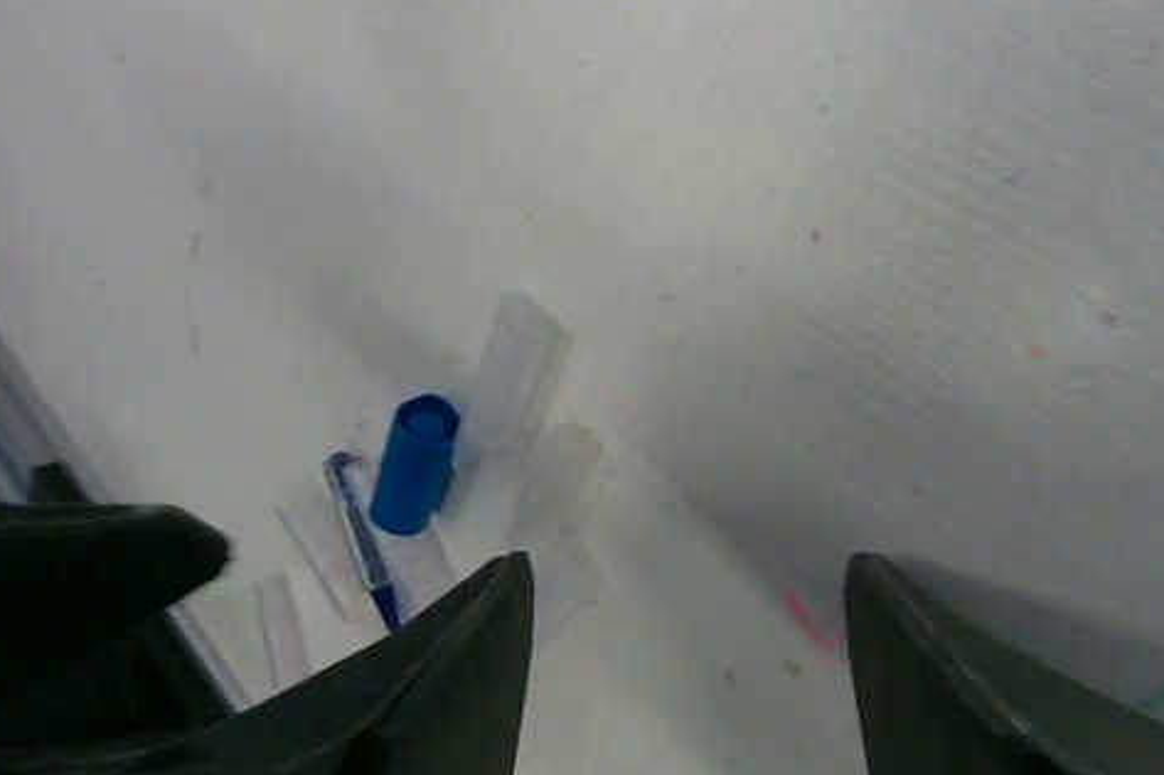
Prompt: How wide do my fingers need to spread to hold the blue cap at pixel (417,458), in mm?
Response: About 16 mm, judging by the image.

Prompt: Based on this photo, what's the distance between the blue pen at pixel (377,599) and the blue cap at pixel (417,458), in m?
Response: Estimated: 0.061 m.

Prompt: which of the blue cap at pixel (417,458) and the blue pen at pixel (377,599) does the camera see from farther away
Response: The blue pen is deeper.

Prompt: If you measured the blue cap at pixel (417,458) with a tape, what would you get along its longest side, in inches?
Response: Roughly 1.3 in.

